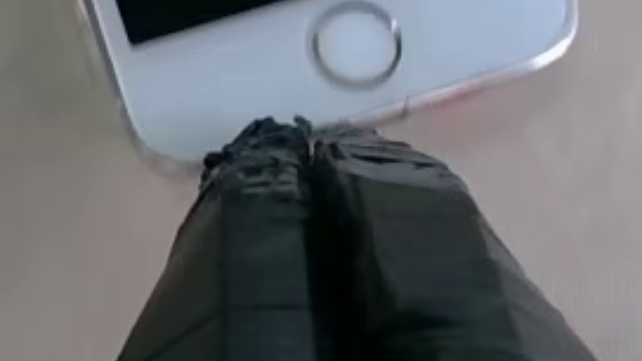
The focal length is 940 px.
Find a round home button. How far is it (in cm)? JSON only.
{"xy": [355, 41], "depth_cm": 11.8}
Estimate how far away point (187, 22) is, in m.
0.118
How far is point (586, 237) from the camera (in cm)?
12.2
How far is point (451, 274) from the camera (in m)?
0.067
